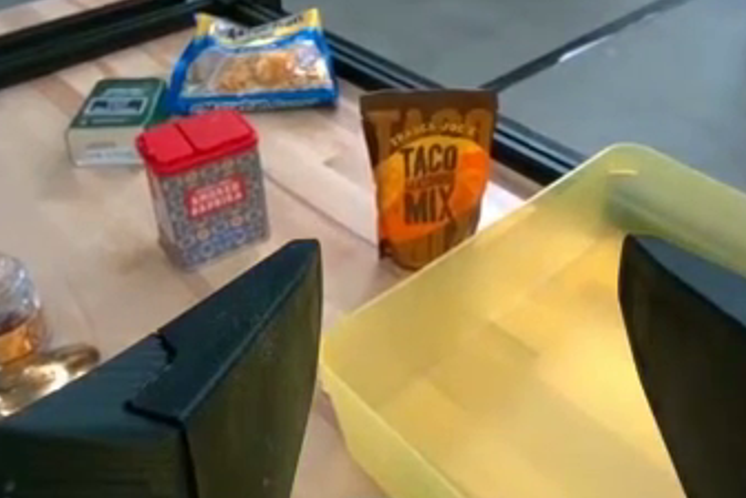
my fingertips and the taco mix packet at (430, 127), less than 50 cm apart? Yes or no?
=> Yes
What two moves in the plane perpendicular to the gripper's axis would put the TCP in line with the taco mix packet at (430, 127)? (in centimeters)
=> You'd move 0.4 cm to the left and 7.4 cm down.
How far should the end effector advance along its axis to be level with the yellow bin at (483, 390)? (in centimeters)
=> 21.8 cm more.
